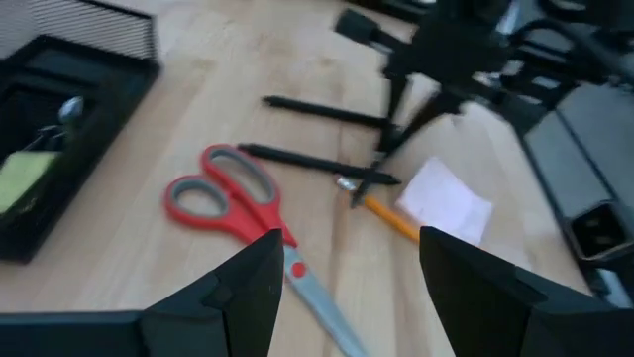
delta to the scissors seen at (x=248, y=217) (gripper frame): left by 0.059 m / down by 0.041 m / forward by 0.099 m
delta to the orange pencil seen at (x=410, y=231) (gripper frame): right by 0.060 m / down by 0.066 m / forward by 0.126 m
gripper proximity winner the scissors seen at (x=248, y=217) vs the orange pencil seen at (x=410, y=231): the scissors
